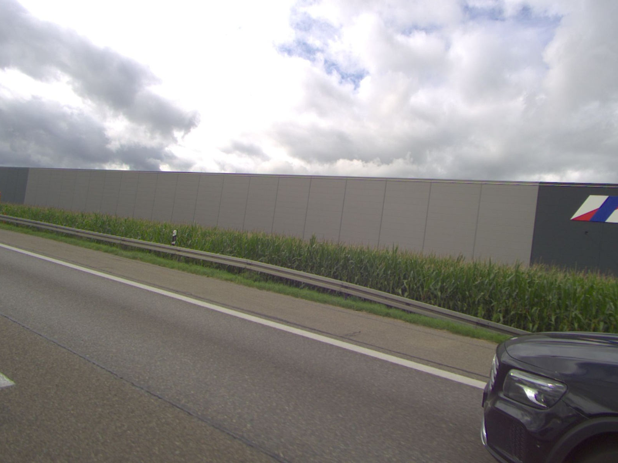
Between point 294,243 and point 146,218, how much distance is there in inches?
564

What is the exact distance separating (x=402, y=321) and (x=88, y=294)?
6763 mm

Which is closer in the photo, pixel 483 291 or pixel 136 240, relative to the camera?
pixel 483 291

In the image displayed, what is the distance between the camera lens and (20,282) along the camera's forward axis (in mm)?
7553

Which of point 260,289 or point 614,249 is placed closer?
point 260,289

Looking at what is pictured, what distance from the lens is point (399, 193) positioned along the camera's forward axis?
60.2m

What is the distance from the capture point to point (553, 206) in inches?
1900

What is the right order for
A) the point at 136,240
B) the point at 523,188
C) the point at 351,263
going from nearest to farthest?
1. the point at 351,263
2. the point at 136,240
3. the point at 523,188

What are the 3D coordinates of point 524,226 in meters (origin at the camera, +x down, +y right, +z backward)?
(-0.72, 29.18, -49.90)

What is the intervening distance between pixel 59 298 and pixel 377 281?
364 inches

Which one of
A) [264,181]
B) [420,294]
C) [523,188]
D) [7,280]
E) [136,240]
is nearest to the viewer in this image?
[7,280]

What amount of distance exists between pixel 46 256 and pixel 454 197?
52.9 m

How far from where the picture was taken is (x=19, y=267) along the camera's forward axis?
9275 millimetres

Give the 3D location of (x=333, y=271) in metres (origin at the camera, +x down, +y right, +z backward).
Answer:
(1.35, 0.88, -13.48)

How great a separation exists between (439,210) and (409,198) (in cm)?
524

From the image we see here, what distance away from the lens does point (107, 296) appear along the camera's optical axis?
23.6 feet

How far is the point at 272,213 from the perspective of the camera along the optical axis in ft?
242

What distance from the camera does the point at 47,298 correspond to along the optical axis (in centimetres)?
655

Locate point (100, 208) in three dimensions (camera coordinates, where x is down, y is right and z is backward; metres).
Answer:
(-1.31, -12.50, -23.86)

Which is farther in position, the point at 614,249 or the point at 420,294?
the point at 614,249

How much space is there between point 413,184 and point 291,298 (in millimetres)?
51862

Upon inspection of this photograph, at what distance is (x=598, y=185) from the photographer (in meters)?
45.8

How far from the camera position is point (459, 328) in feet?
28.7
